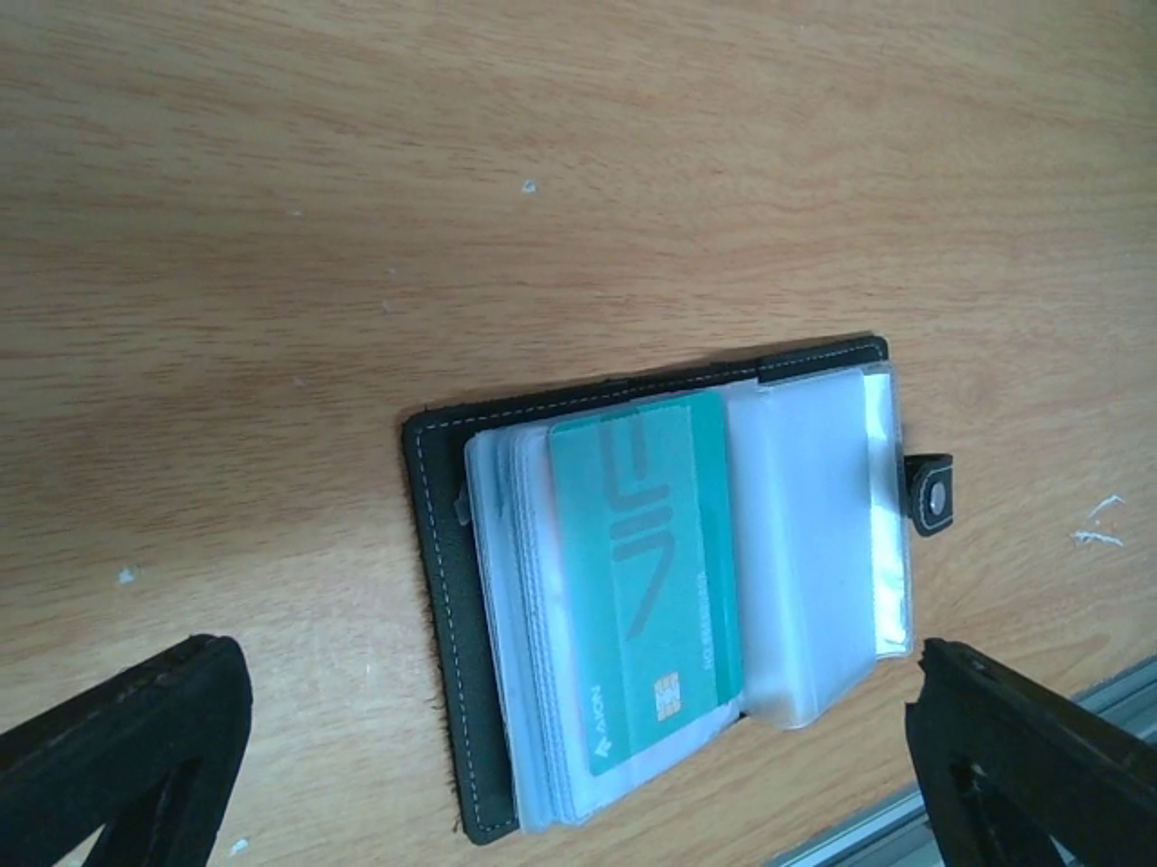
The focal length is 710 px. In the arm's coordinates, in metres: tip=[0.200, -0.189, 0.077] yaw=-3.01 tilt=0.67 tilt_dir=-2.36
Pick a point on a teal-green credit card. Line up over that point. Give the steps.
Teal-green credit card: pixel (640, 470)
Where the gripper would land: (409, 563)
Gap right in the picture ~ 0.052 m
Gap up in the picture ~ 0.019 m
Picture right, in the arm's axes = (cos(yaw), sin(yaw)) = (cos(-3.01), sin(-3.01)) = (-0.991, -0.131)
Picture up, in the arm's axes = (-sin(yaw), cos(yaw)) = (0.131, -0.991)
Move = gap right * picture right + gap up * picture up = 0.052 * (-0.991, -0.131) + 0.019 * (0.131, -0.991) = (-0.049, -0.026) m
Goal = tip + move = (0.200, -0.189) + (-0.049, -0.026) = (0.151, -0.215) m
Length of the move = sqrt((-0.049)**2 + (-0.026)**2) = 0.055 m
Lined up before the move (within 0.02 m)? 0.055 >= 0.02, so no
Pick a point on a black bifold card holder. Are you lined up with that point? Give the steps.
Black bifold card holder: pixel (756, 441)
Where the gripper would land: (409, 563)
Gap right in the picture ~ 0.091 m
Gap up in the picture ~ 0.024 m
Picture right, in the arm's axes = (cos(yaw), sin(yaw)) = (cos(-3.01), sin(-3.01)) = (-0.991, -0.131)
Picture up, in the arm's axes = (-sin(yaw), cos(yaw)) = (0.131, -0.991)
Move = gap right * picture right + gap up * picture up = 0.091 * (-0.991, -0.131) + 0.024 * (0.131, -0.991) = (-0.087, -0.036) m
Goal = tip + move = (0.200, -0.189) + (-0.087, -0.036) = (0.113, -0.225) m
Length of the move = sqrt((-0.087)**2 + (-0.036)**2) = 0.094 m
Lined up (within 0.02 m)? 0.094 >= 0.02, so no
